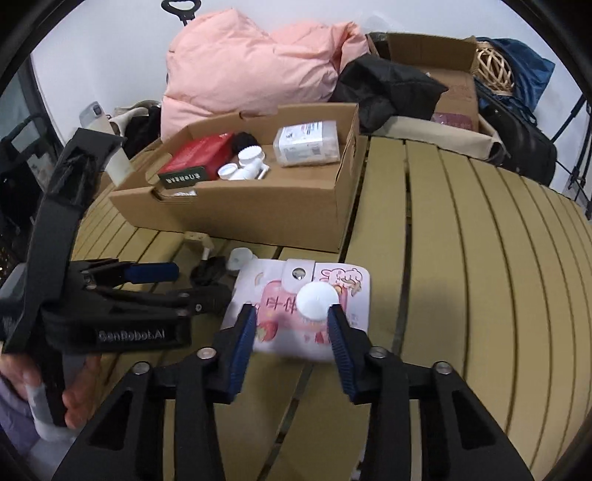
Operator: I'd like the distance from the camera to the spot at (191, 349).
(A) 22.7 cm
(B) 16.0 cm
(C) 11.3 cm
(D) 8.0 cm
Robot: (B)
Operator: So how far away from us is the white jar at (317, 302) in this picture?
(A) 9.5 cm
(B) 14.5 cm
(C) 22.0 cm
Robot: (B)
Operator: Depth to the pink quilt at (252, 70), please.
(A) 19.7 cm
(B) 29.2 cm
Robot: (B)
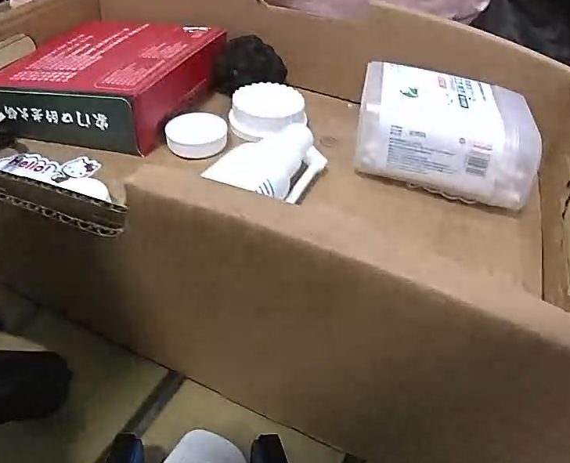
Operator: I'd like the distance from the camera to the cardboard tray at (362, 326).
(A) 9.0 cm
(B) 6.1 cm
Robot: (A)
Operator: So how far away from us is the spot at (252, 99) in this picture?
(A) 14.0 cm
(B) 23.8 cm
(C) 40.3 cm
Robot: (B)
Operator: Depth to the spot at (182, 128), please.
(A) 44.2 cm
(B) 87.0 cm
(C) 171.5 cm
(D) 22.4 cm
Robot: (D)
